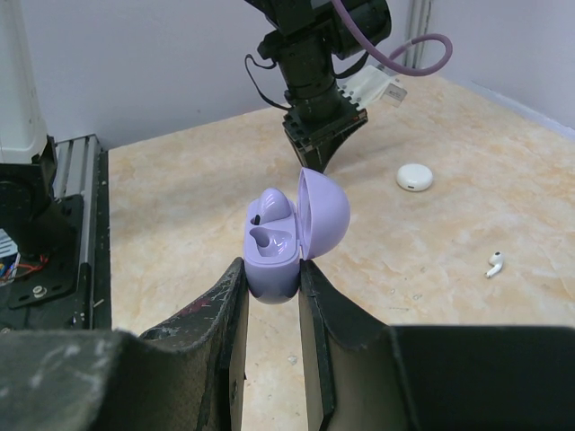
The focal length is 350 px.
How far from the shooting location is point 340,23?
0.365 meters

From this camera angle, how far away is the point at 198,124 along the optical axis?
761 millimetres

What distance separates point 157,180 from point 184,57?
268mm

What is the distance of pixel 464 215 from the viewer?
1.473 ft

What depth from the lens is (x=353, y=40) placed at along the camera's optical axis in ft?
1.234

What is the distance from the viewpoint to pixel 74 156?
2.110 feet

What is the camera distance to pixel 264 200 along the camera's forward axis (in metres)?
0.140

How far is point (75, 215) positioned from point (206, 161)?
0.213m

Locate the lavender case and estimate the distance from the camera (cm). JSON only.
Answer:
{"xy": [274, 247], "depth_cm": 13.0}

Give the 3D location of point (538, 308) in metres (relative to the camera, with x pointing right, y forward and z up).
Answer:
(0.251, 0.347, -0.090)

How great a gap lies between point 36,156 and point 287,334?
1.060ft

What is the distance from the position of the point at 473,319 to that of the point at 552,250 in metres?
0.146

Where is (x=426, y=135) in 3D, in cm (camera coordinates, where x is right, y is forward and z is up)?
(23.6, 59.6, 14.2)

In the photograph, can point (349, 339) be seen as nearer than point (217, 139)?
Yes

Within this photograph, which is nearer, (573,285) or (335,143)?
(573,285)

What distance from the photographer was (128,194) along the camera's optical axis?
54.7 centimetres

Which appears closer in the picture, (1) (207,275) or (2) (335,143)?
(1) (207,275)

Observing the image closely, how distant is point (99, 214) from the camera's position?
52.4 centimetres
